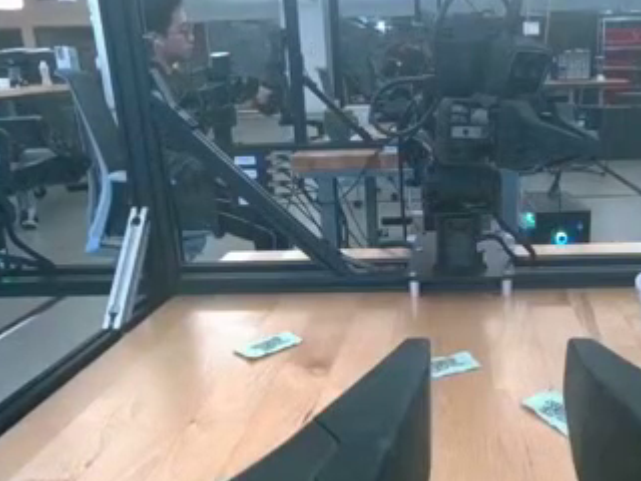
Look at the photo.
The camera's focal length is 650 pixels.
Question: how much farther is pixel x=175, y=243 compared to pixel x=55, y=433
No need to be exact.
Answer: Close to 29 centimetres.

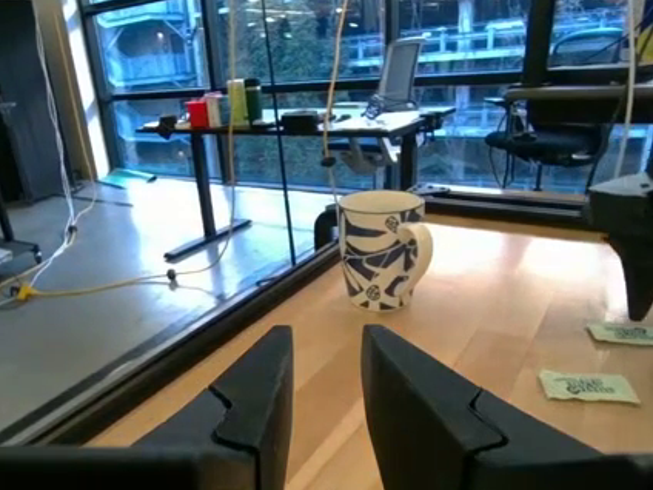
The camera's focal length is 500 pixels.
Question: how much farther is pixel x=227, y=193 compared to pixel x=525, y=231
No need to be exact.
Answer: Close to 312 centimetres.

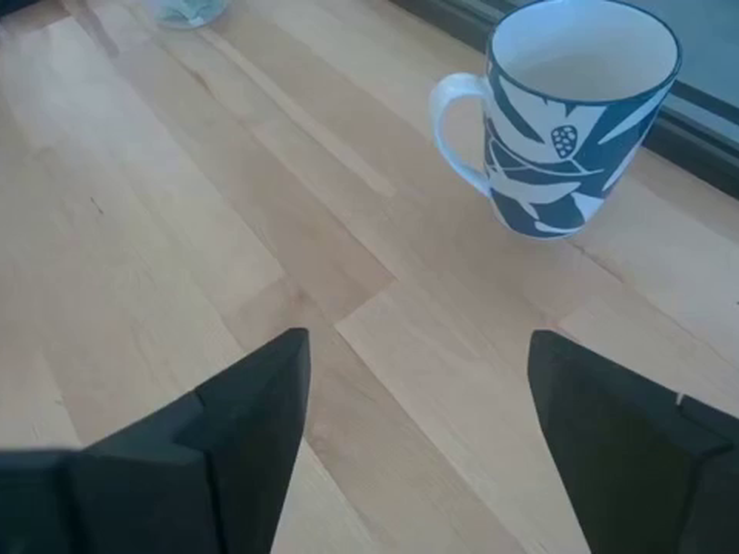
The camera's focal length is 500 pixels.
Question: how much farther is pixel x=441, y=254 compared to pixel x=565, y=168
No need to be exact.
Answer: Close to 6 centimetres.

